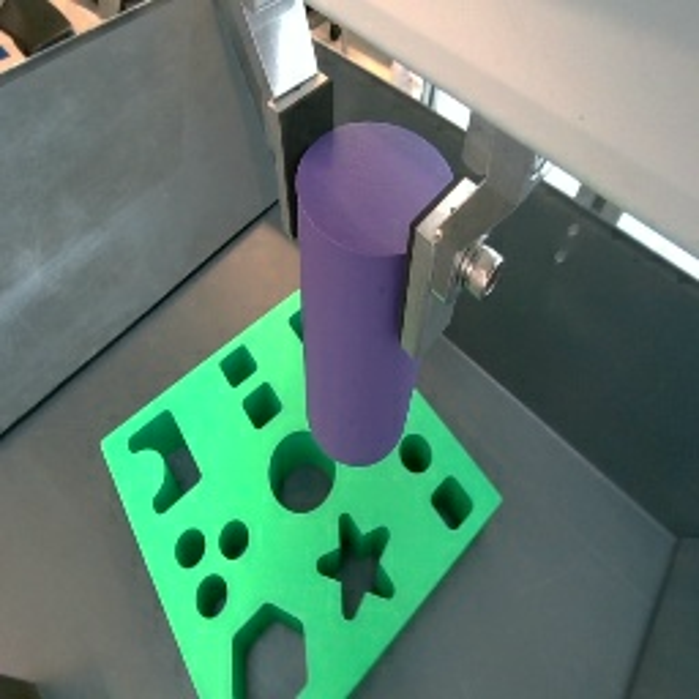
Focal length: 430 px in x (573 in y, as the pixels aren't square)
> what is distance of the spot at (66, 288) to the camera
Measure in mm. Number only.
423
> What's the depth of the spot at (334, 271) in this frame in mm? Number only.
127
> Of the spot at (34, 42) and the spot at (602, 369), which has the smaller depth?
spot at (602, 369)
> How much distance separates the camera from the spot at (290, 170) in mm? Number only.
143
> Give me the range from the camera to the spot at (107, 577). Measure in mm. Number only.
344
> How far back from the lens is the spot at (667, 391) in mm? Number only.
329
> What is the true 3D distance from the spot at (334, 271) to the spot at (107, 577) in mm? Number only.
328
